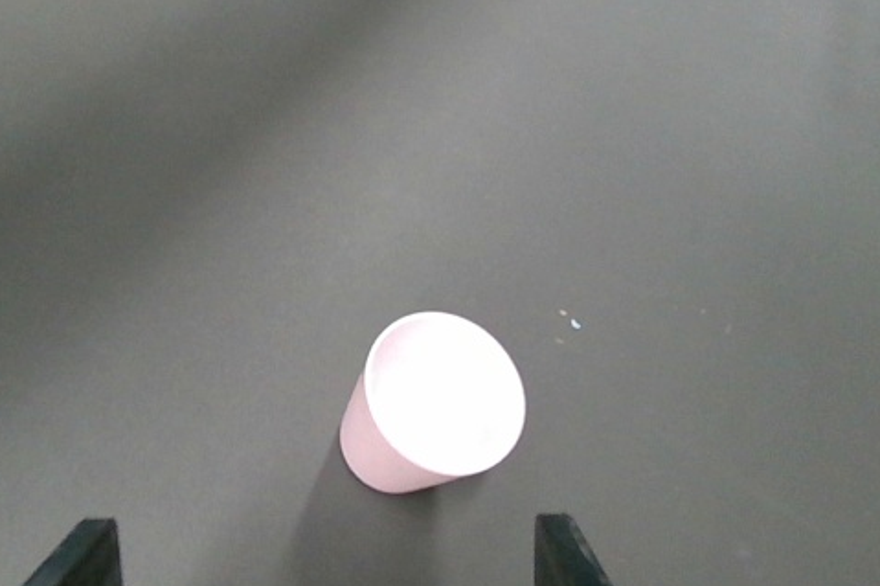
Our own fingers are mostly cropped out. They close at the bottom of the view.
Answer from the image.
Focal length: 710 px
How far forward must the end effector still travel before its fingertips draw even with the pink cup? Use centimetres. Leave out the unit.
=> 20.1
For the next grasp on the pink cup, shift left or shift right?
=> right
